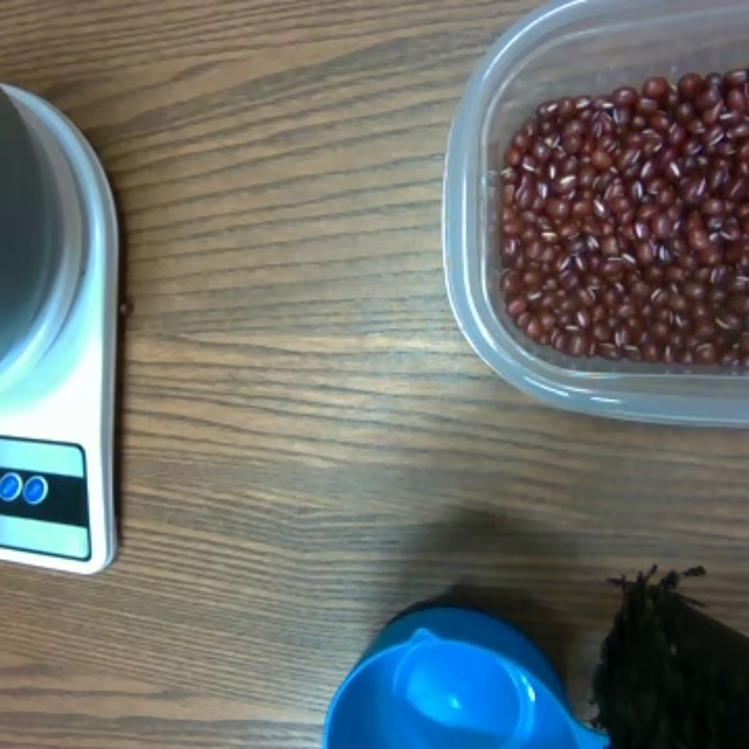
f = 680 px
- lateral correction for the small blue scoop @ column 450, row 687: 6.3 centimeters right
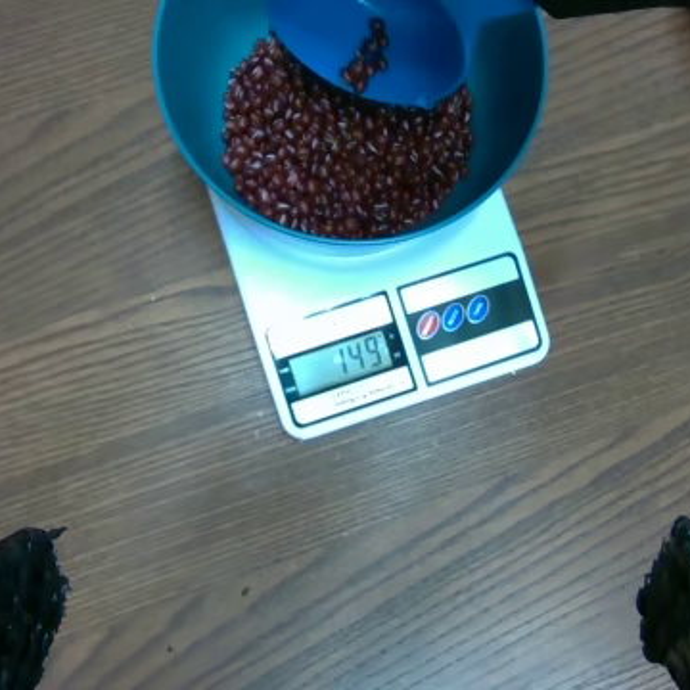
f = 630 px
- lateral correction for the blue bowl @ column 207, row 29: 7.4 centimeters left
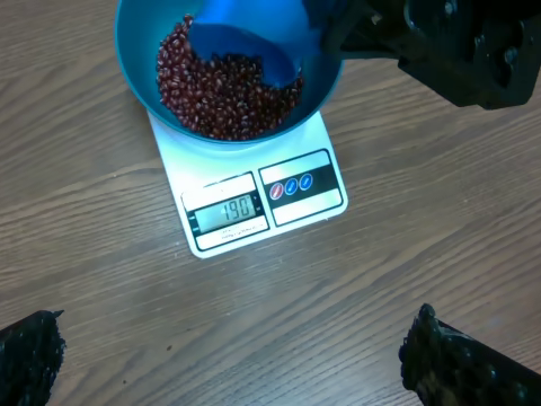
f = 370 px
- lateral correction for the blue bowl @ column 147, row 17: 7.4 centimeters left
